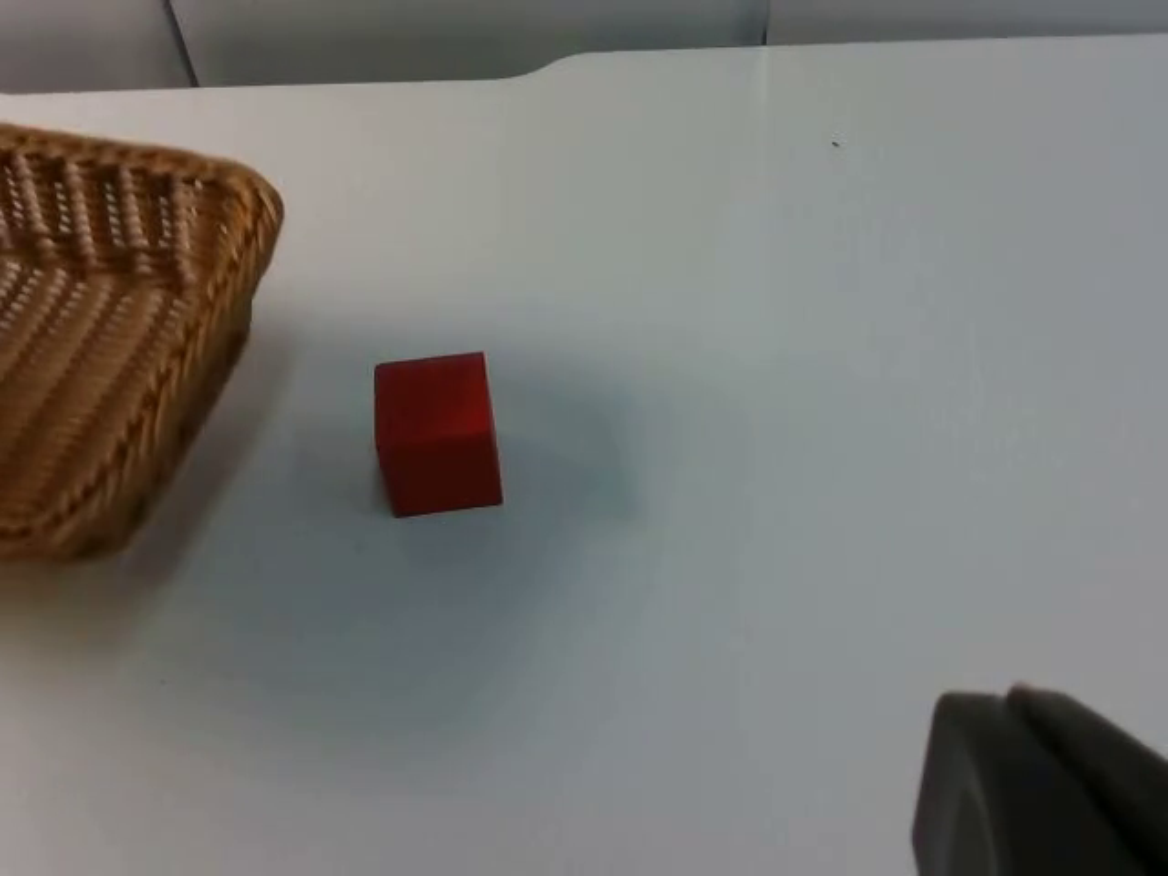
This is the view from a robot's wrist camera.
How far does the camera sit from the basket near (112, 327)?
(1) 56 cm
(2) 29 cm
(1)

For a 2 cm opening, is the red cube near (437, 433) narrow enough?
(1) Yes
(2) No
(2)

